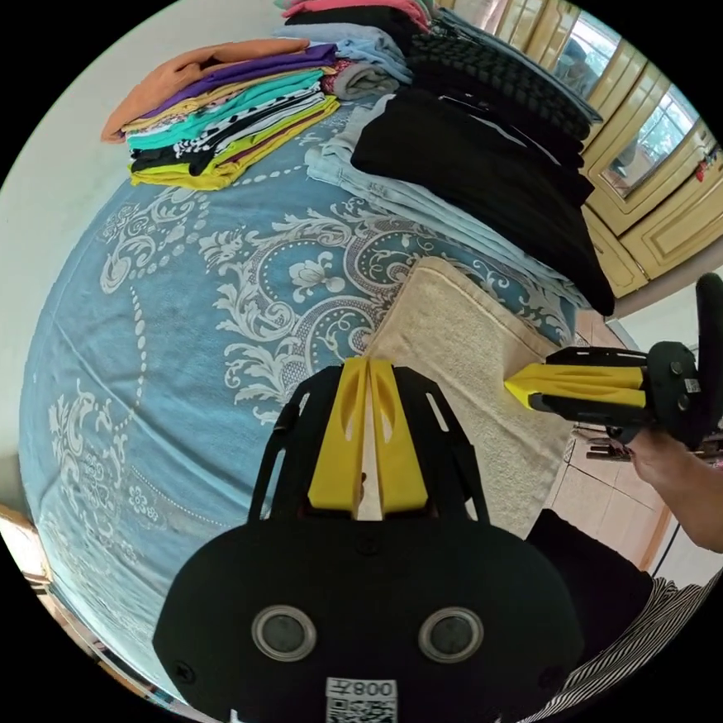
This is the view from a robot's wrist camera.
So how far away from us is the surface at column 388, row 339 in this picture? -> about 0.276 metres
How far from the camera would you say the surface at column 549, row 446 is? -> about 0.240 metres
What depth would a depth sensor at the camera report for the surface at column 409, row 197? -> about 0.295 metres
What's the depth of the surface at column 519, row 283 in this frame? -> about 0.304 metres
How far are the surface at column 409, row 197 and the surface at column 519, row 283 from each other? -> about 0.215 metres
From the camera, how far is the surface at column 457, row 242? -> about 0.319 metres
